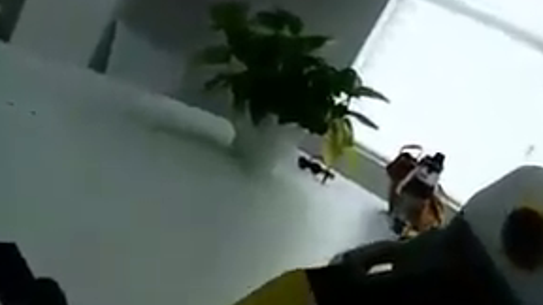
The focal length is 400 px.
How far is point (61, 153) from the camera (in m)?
0.360
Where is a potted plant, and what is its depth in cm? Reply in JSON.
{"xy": [283, 83], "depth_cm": 80.5}
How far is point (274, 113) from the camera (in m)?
0.824
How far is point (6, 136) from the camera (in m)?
0.315
